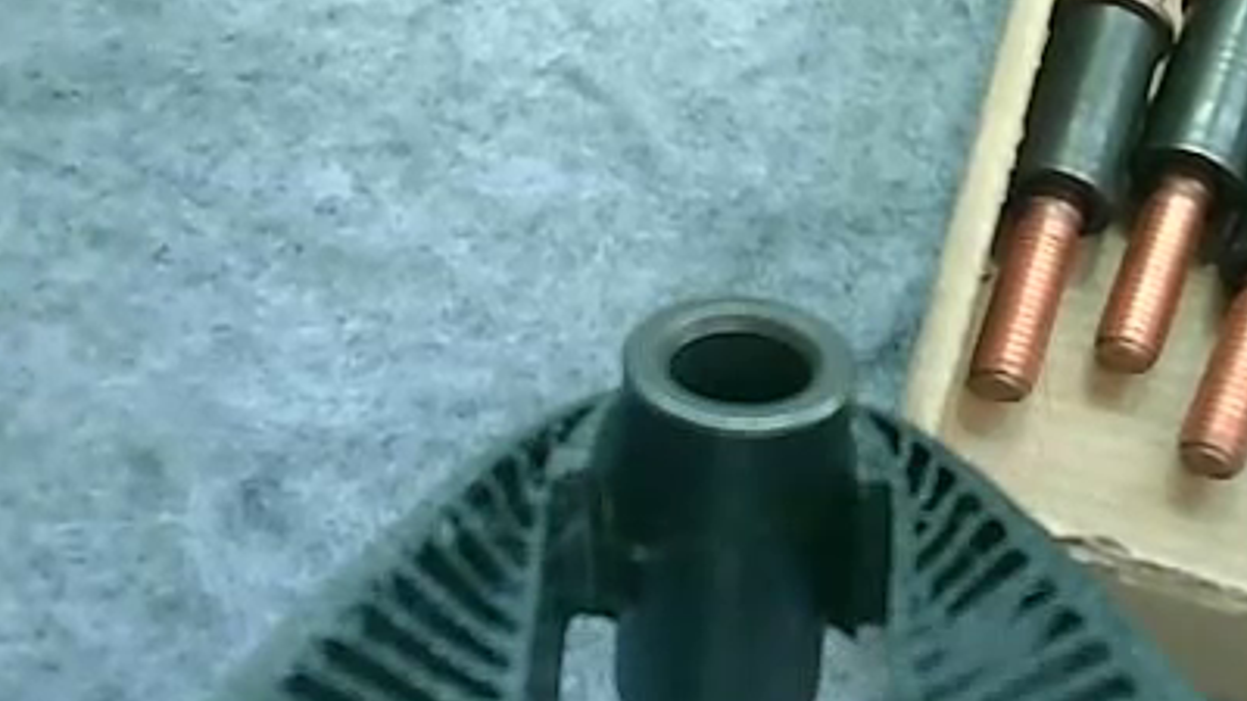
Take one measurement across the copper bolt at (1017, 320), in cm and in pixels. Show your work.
Real size ≈ 3.2 cm
Endpoints: (994, 400), (1055, 197)
Apparent size = sqrt((1055 - 994)^2 + (400 - 197)^2) = 212 px
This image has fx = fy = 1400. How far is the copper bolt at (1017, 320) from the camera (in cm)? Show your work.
Depth = focal length * real size / apparent size = 1400 * 3.2 / 212 = 21.1 cm
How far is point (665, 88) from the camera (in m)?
0.231
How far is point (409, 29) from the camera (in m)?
0.234
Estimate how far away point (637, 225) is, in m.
0.217
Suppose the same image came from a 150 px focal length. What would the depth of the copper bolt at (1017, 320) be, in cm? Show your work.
Depth = focal length * real size / apparent size = 150 * 3.2 / 212 = 2.3 cm
